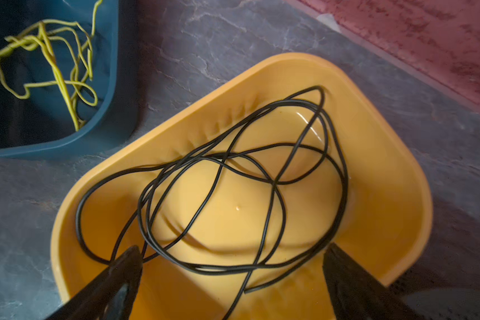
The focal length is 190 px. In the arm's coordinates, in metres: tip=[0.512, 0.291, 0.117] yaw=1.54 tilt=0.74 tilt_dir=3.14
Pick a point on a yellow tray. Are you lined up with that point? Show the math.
Yellow tray: pixel (214, 246)
Spot straight below the gripper: (230, 233)
Error right in the picture ≈ -0.015 m
Error up in the picture ≈ -0.011 m
Picture right, in the arm's axes = (cos(yaw), sin(yaw)) = (cos(1.54), sin(1.54)) = (0.031, 1.000)
Picture up, in the arm's axes = (-sin(yaw), cos(yaw)) = (-1.000, 0.031)
Move = error right · picture right + error up · picture up = -0.015 · (0.031, 1.000) + (-0.011) · (-1.000, 0.031) = (0.011, -0.015) m
New position = tip + move = (0.512, 0.291) + (0.011, -0.015) = (0.523, 0.276) m
Distance to move = √(0.011² + (-0.015)²) = 0.019 m
Lined up (within 0.02 m)? 0.019 < 0.02, so yes
